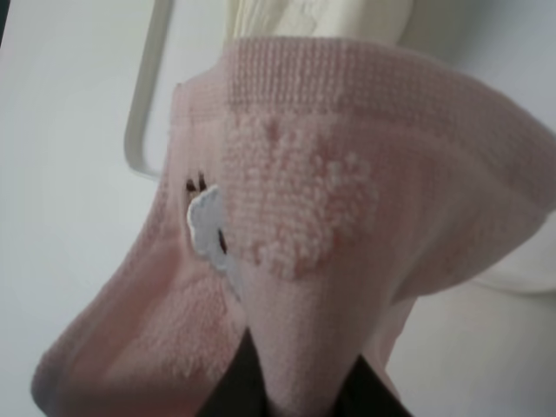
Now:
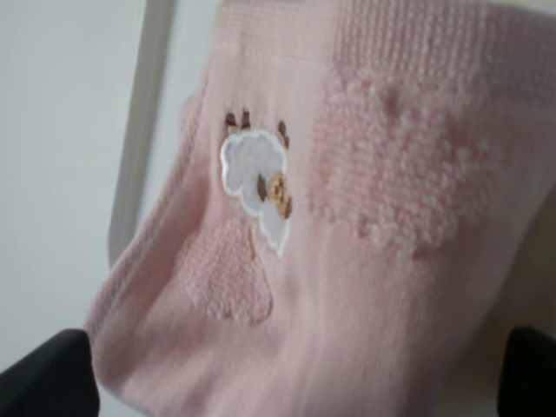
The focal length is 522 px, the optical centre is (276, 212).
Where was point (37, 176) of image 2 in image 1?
[79, 98]
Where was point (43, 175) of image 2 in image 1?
[84, 94]
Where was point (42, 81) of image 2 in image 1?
[90, 27]
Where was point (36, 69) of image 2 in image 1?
[86, 22]
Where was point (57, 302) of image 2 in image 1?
[87, 188]
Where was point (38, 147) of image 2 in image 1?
[82, 75]
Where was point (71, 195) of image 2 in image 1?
[107, 98]
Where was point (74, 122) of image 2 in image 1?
[114, 44]
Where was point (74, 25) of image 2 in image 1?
out of view
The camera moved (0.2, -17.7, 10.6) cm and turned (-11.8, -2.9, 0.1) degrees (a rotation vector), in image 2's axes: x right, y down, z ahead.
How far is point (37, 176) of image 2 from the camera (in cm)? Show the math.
Same point in image 1: (79, 98)
Lens distortion: small
With the camera's turn undone = (79, 98) rotated by (11.8, 2.9, -0.1) degrees = (96, -18)
Shift in y = -18 - 176 = -194 px
Pixels from centre = -18 - 212 = -230 px
Depth = (focal length * move down - pixels from centre * move ahead) / shift = (522 * (-17.7) - (-230) * 10.6) / (-194) = (-9239.4 - (-2438)) / (-194) = -6801.4 / (-194) = 35.1 cm
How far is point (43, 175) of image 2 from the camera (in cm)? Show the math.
Same point in image 1: (84, 94)
Lens distortion: small
With the camera's turn undone = (84, 94) rotated by (11.8, 2.9, -0.1) degrees = (101, -23)
Shift in y = -23 - 175 = -198 px
Pixels from centre = -23 - 212 = -235 px
Depth = (focal length * move down - pixels from centre * move ahead) / shift = (522 * (-17.7) - (-235) * 10.6) / (-198) = (-9239.4 - (-2491)) / (-198) = -6748.4 / (-198) = 34.1 cm
